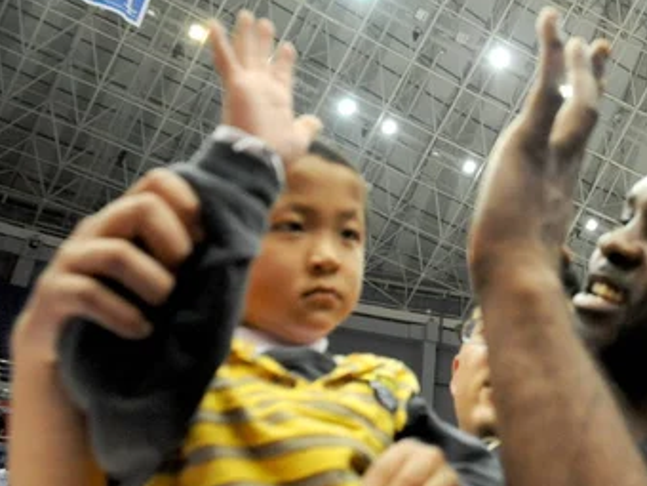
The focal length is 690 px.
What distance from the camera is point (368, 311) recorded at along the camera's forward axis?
19.5m

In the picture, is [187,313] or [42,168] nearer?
[187,313]

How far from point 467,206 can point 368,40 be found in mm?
4965

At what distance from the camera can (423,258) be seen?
19.3 meters

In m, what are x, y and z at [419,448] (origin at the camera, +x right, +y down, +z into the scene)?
(0.11, 0.23, 0.77)

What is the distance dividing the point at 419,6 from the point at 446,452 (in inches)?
598

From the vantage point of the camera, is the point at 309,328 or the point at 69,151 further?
the point at 69,151

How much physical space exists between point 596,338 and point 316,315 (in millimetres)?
433

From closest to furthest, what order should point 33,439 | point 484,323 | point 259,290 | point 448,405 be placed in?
point 484,323 < point 33,439 < point 259,290 < point 448,405

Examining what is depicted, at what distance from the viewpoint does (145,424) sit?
745mm

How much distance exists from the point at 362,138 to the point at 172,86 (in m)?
4.78

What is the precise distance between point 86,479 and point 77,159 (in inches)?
752

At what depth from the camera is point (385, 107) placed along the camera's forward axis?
16.0 metres

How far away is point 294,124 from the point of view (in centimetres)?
90

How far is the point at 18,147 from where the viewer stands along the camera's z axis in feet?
61.4

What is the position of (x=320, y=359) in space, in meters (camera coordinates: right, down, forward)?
(0.00, 0.17, 1.03)

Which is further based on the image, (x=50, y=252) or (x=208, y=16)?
(x=50, y=252)

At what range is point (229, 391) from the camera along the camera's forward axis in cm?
87

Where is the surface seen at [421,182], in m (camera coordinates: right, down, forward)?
(2.49, -1.52, 17.41)

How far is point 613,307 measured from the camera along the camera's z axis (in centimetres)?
100

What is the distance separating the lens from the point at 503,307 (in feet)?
2.35

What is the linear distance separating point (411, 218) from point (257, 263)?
17960mm

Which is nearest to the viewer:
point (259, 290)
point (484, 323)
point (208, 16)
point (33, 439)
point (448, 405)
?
point (484, 323)
